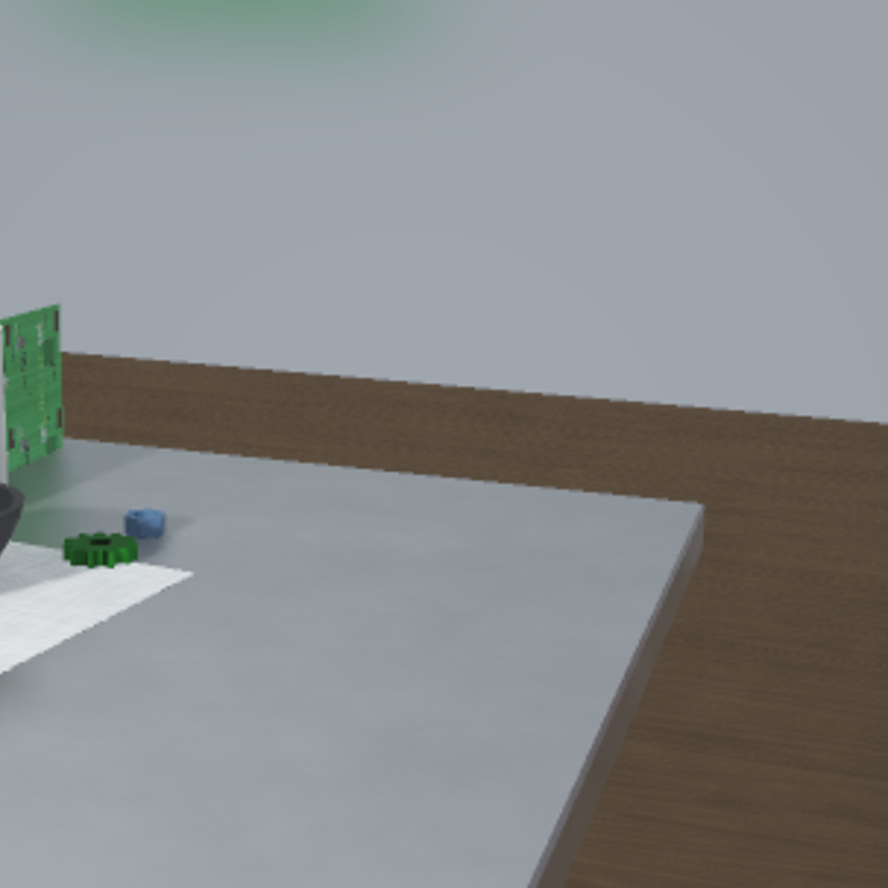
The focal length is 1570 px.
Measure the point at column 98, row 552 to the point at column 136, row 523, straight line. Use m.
0.052 m.
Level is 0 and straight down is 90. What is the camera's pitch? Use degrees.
13°.
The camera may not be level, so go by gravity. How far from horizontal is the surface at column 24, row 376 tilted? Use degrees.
90°.
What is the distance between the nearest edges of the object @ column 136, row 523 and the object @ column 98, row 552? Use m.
0.020 m.
